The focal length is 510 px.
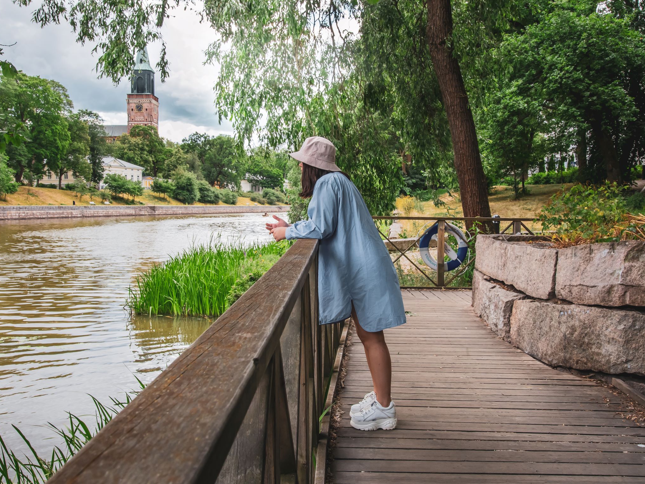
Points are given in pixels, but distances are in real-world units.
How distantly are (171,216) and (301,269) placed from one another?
5174 cm

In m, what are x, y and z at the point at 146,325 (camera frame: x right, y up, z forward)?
(-3.14, -1.50, 9.13)

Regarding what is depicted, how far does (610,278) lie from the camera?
3500 millimetres

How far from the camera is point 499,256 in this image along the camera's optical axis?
17.3 feet

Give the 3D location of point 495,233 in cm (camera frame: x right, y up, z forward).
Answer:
(268, 14, 786)

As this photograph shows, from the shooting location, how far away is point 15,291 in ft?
39.7

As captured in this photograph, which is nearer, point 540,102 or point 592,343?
point 592,343

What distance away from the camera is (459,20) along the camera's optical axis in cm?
928

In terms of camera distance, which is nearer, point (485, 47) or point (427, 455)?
point (427, 455)

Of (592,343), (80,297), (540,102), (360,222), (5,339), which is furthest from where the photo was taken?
(540,102)

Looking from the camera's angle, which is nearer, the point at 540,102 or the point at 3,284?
the point at 3,284

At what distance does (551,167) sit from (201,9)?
102 feet

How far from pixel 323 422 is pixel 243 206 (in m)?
70.8

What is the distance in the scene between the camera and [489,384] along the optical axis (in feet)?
12.1

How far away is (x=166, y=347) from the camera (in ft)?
25.8

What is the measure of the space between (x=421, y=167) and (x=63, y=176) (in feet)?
208

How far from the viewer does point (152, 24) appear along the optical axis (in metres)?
8.49

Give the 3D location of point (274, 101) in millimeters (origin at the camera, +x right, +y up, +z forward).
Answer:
(-880, 2565, 9214)

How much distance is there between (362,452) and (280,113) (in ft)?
25.2

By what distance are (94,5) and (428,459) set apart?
857cm

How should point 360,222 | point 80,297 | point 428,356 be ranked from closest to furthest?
point 360,222, point 428,356, point 80,297

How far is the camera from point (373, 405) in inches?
112

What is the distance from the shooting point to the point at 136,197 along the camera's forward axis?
196 feet
